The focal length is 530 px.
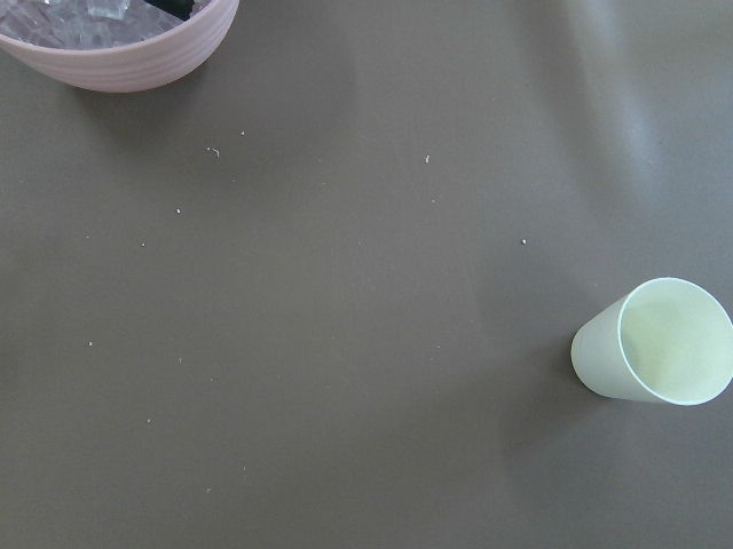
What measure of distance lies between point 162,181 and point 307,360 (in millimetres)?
174

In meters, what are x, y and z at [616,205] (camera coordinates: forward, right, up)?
(0.433, 0.203, 0.059)

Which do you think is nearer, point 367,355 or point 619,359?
point 619,359

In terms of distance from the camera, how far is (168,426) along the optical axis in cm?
35.1

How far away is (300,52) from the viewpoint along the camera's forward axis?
444 mm

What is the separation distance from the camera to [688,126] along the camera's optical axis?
0.462 m

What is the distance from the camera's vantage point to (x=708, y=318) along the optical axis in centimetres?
33.6

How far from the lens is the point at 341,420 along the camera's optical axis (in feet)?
1.191

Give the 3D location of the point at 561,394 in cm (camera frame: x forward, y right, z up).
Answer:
(38.4, 14.0, -8.4)

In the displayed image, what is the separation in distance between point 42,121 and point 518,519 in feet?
1.472

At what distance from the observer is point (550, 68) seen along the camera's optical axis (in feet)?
1.524

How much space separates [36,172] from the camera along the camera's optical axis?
391 mm

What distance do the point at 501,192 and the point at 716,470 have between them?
0.255 metres

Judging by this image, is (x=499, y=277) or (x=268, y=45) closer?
(x=499, y=277)

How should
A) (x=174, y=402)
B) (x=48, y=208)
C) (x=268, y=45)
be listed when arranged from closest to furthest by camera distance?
(x=174, y=402), (x=48, y=208), (x=268, y=45)

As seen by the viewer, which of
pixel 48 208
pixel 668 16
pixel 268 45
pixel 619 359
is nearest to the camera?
pixel 619 359

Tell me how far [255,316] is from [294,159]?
0.127m

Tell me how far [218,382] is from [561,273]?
0.874 feet

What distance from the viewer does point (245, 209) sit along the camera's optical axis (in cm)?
39.9

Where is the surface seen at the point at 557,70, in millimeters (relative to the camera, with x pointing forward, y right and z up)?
(465, 166, 181)

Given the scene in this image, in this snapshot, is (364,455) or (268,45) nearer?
(364,455)

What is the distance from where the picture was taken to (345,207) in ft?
1.338

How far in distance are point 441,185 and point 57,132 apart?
29.6 cm
